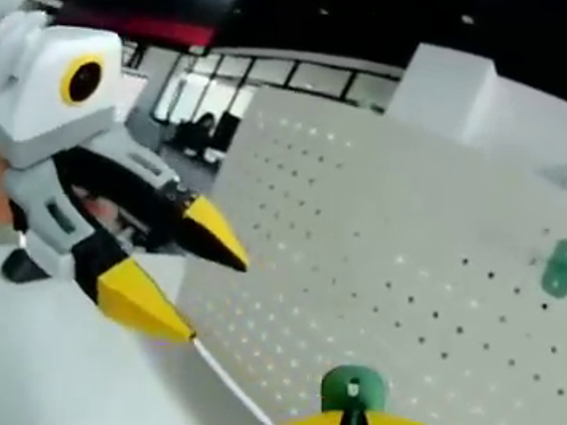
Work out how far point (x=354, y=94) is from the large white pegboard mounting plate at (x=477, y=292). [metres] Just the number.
3.948
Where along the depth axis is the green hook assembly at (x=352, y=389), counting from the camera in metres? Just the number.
0.107
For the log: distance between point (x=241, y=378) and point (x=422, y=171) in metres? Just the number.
0.323
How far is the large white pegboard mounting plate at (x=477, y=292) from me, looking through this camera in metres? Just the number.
0.228
